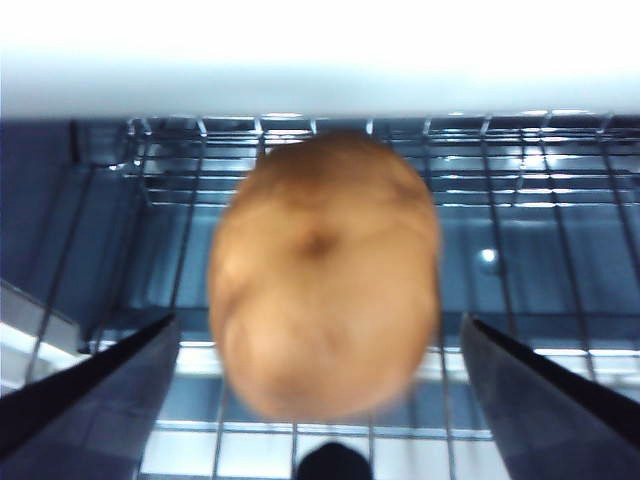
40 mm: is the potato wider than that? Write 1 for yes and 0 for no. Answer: 1
